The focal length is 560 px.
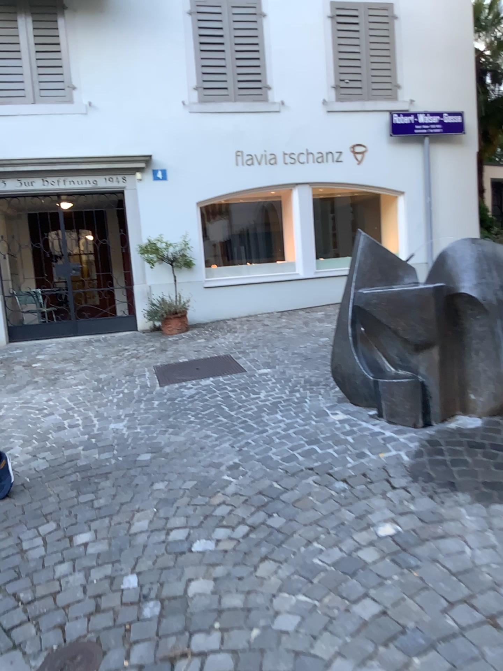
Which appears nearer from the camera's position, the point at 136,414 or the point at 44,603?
the point at 44,603

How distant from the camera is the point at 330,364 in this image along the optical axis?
3.92 m

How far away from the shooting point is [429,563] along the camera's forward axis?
2061 millimetres

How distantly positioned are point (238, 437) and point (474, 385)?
1.48 metres

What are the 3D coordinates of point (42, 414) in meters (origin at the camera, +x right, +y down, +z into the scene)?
(-1.68, 0.69, 4.46)

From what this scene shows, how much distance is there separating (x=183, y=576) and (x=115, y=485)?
1056 mm

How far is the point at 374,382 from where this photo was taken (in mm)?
3518

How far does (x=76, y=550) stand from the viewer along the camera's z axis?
2525 millimetres

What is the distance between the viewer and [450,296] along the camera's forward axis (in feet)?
10.9

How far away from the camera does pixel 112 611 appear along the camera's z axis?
2.08m

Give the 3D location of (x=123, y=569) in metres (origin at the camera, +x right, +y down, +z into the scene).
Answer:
(-0.53, 1.01, 2.33)

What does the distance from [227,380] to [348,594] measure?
3.06m

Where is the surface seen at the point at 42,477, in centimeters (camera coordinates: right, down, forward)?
(-126, 90, 335)

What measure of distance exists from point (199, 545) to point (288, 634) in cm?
71

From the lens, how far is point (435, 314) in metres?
3.27

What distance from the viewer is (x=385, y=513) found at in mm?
2428

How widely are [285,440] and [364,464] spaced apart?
63 centimetres

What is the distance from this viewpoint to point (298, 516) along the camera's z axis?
2.51 meters

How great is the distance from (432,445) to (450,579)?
1048 mm
